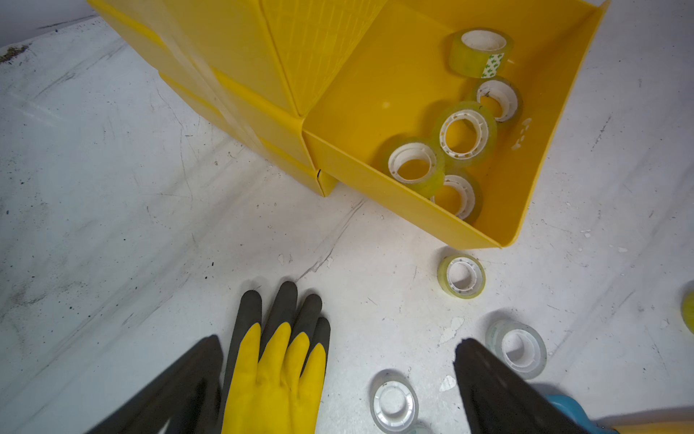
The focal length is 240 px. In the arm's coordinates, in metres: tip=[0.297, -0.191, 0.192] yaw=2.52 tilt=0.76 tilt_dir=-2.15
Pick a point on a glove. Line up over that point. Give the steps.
Glove: pixel (275, 375)
Going straight down, the gripper lands at: (348, 314)
Gap right in the picture ~ -0.068 m
Gap up in the picture ~ -0.049 m
Picture right, in the arm's axes = (cos(yaw), sin(yaw)) = (cos(2.52), sin(2.52)) = (-0.813, 0.582)
Picture up, in the arm's axes = (-sin(yaw), cos(yaw)) = (-0.582, -0.813)
Move = gap right * picture right + gap up * picture up = -0.068 * (-0.813, 0.582) + (-0.049) * (-0.582, -0.813) = (0.084, 0.000) m
New position = tip + move = (0.297, -0.191) + (0.084, 0.000) = (0.381, -0.191) m
Length of the move = sqrt(0.084**2 + 0.000**2) = 0.084 m
Lined up already (within 0.02 m)? 0.084 >= 0.02, so no
